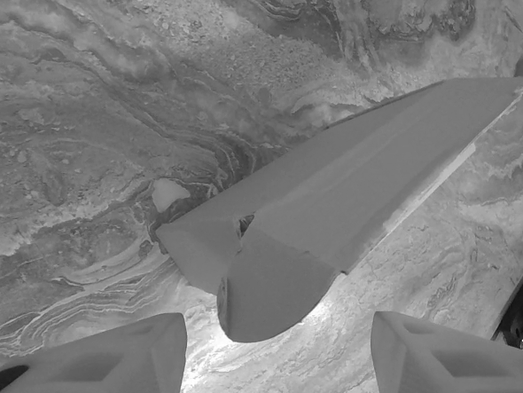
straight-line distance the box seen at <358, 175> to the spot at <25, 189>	6.1 inches.
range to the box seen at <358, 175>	4.6 inches.
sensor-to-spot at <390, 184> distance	4.3 inches.
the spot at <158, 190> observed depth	7.9 inches.
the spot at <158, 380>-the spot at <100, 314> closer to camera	The spot at <158, 380>.
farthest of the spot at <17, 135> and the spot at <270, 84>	The spot at <270, 84>.
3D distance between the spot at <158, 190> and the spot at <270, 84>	4.3 inches.
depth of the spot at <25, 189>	6.7 inches.
